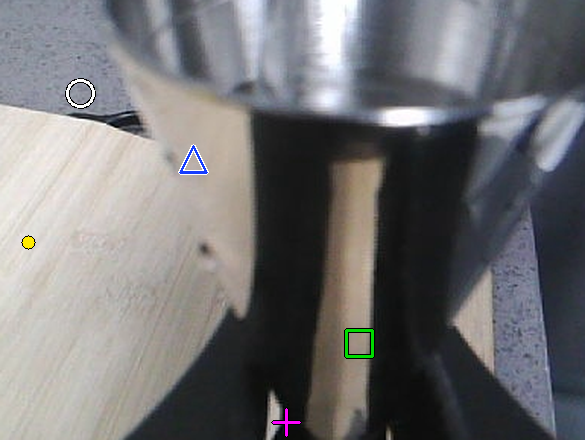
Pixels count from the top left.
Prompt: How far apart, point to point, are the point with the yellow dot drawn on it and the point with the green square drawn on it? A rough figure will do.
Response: Somewhere around 24 cm.

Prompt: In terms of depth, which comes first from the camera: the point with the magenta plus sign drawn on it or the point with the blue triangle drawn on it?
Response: It's the point with the blue triangle drawn on it.

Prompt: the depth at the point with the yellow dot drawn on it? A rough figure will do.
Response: Close to 29 cm.

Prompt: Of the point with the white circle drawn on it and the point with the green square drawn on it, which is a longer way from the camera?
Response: The more distant is the point with the white circle drawn on it.

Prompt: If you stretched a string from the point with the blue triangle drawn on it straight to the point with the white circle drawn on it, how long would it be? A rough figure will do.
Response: I get 34 cm.

